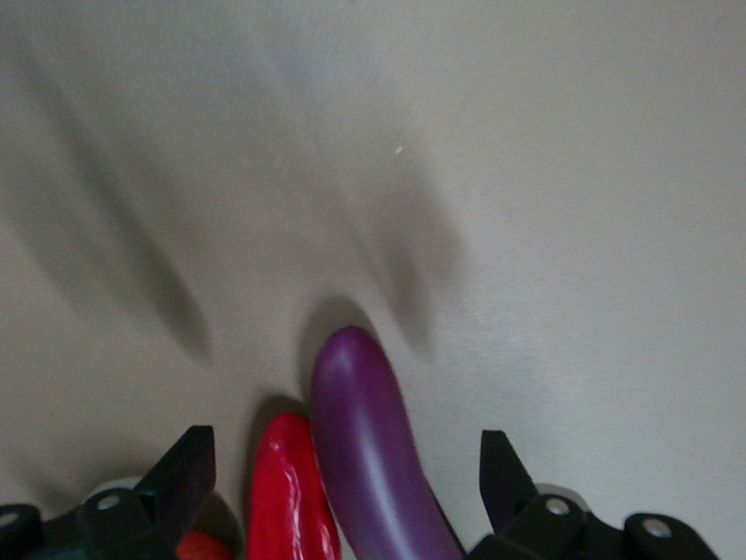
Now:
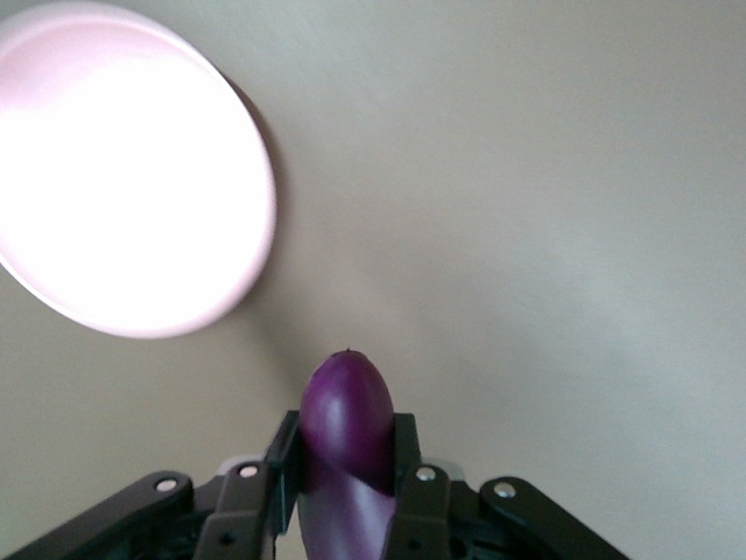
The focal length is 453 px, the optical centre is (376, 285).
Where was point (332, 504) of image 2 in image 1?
moved
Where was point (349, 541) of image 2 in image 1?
moved
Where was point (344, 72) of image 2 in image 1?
out of view
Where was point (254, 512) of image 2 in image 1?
on the gripper
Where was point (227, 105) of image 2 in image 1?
out of view
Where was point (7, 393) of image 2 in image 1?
out of view
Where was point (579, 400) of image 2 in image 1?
[541, 193]
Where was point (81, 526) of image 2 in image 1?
on the gripper
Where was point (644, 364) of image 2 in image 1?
[683, 162]
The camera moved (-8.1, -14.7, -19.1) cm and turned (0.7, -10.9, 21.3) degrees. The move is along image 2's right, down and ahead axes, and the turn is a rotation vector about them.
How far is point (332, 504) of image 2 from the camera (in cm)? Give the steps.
In image 1: it moved, so can't triangulate
Depth by eye ≈ 14.5 cm
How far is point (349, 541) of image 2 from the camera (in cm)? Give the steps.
In image 1: it moved, so can't triangulate
Depth by eye ≈ 14.5 cm
